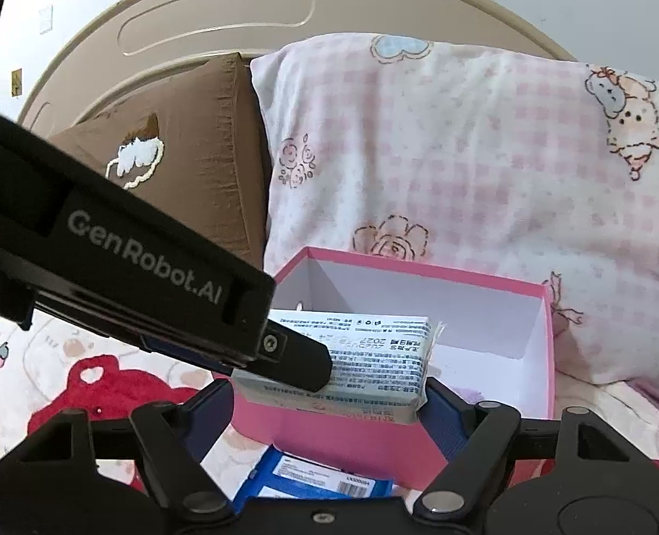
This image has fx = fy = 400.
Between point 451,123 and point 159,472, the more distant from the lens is point 451,123.
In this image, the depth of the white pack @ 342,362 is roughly 131 mm.
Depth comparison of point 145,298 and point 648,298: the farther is point 648,298.
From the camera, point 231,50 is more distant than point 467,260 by 109 mm.
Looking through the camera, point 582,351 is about 384 mm away.
